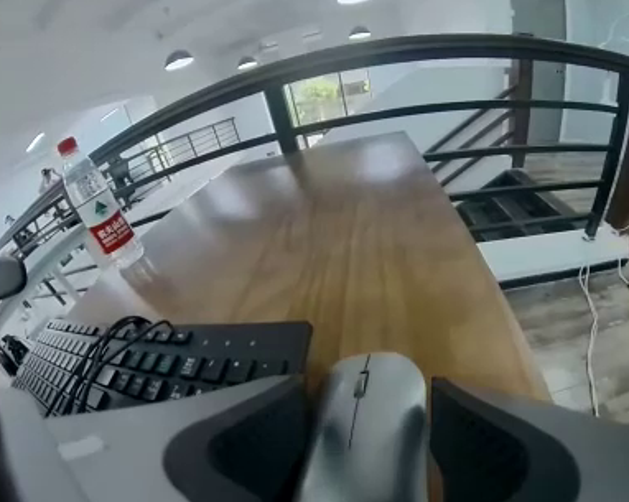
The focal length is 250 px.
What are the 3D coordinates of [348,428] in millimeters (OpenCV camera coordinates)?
(11, 73, 88)

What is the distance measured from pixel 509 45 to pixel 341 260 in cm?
92.6

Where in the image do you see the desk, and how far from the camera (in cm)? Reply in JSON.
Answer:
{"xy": [340, 209], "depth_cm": 33.6}

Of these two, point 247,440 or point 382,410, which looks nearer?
point 247,440

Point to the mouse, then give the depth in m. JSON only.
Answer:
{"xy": [359, 486], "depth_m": 0.065}

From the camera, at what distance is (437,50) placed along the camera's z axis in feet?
1.936

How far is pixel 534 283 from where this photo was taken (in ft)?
2.863

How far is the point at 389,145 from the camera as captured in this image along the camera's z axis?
0.566 metres

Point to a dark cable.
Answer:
(107, 334)

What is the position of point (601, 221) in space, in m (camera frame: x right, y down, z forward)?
(1.408, -0.173, 0.733)

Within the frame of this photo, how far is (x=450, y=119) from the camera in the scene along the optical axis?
1867 millimetres

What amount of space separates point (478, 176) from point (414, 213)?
238.6 centimetres

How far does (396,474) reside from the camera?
6.7cm

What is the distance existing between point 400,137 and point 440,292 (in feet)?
1.923

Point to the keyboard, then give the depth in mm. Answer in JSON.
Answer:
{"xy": [155, 357], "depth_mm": 161}

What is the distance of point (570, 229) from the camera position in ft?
3.163

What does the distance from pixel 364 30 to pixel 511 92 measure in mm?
4329

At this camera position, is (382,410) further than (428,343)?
No

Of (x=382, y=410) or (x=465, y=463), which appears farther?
(x=382, y=410)

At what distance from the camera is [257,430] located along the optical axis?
0.064 meters

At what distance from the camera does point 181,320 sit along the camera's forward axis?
24.0 cm
